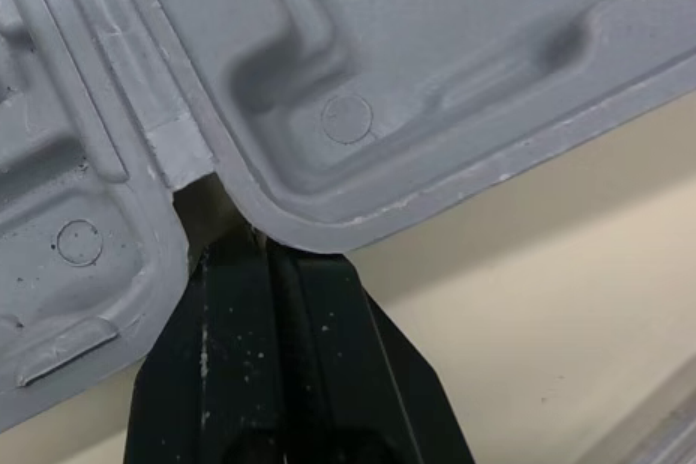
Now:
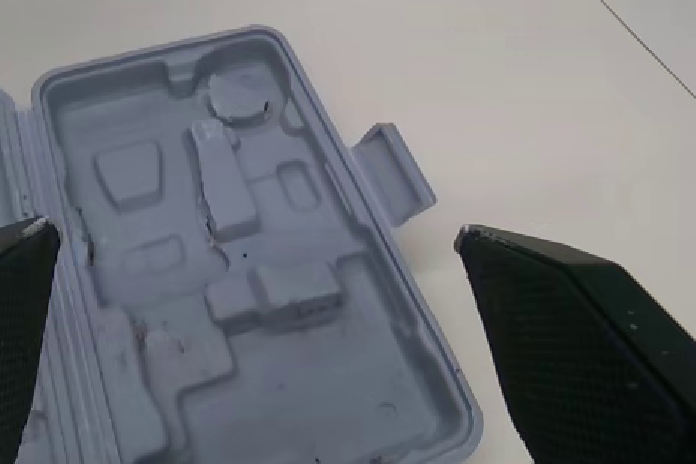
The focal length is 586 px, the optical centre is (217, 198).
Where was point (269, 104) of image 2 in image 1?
out of view
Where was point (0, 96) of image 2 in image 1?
out of view
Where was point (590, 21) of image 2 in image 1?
out of view
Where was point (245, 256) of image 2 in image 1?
out of view
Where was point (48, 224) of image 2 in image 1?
on the gripper
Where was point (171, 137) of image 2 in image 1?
out of view
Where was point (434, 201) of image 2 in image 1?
out of view
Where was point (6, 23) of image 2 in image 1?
out of view
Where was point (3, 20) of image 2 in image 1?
out of view
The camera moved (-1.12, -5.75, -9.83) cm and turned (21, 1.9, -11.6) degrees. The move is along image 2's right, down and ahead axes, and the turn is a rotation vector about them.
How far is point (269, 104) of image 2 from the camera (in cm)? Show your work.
In image 1: out of view, so can't triangulate
Depth ~ 26.7 cm
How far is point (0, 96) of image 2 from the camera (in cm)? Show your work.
In image 1: out of view, so can't triangulate
Depth ~ 25.3 cm
